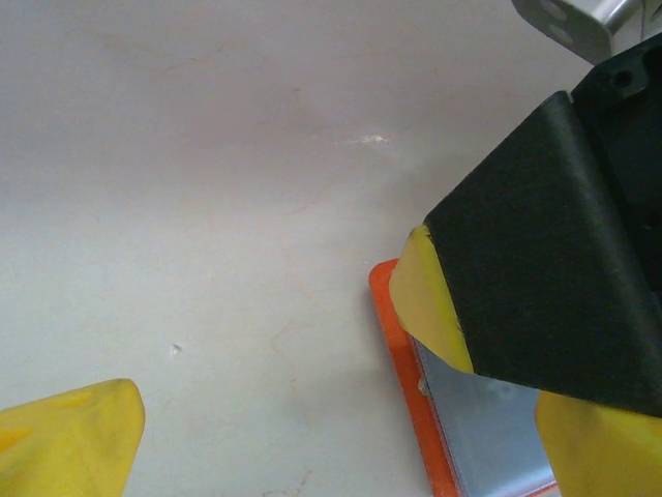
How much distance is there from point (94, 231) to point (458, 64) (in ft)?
0.63

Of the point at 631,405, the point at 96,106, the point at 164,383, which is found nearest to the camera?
the point at 631,405

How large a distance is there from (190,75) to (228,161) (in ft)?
0.16

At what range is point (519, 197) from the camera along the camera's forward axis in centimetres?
7.9

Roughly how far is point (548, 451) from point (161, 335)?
0.14 m

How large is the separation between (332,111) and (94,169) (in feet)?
0.36

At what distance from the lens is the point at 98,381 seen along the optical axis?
0.16 metres

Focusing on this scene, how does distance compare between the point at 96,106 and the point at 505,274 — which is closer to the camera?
the point at 505,274

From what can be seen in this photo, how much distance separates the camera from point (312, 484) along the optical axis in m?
0.16

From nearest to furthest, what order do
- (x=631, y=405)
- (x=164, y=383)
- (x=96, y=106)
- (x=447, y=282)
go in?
1. (x=631, y=405)
2. (x=447, y=282)
3. (x=164, y=383)
4. (x=96, y=106)

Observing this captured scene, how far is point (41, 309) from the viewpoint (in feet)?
0.54

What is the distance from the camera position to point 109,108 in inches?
7.28

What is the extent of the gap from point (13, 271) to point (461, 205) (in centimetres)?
17.8

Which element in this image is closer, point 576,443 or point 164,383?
point 576,443

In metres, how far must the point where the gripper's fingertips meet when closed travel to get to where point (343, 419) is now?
0.08

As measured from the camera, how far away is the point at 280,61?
0.20 metres

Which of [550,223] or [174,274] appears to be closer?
[550,223]

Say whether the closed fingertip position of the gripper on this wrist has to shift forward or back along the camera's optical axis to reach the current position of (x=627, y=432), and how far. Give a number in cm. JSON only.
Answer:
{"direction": "back", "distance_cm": 2.7}

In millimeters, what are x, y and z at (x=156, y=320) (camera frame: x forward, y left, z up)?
(167, 72, -30)

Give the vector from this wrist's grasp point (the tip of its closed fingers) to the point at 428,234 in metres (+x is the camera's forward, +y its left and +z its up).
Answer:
(0.000, -0.021, 0.038)

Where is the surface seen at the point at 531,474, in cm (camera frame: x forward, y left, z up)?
(15.7, -7.8, -8.8)

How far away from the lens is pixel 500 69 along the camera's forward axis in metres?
0.21

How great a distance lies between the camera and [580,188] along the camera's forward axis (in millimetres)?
71

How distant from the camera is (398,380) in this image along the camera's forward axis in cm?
17.0

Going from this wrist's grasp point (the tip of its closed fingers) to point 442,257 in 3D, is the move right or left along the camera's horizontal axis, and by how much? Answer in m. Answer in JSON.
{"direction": "right", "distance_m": 0.023}

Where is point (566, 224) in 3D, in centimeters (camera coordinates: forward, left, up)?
(7.3, -4.2, 0.4)

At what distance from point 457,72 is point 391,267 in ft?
0.36
